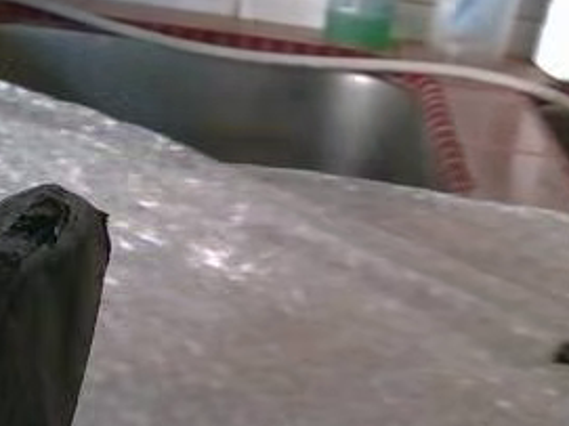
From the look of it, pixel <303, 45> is 73.2 cm from the camera.
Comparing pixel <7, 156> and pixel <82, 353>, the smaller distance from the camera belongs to pixel <82, 353>.
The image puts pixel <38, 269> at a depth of 8.0 cm.
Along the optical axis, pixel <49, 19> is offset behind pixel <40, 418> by 64.0 cm.
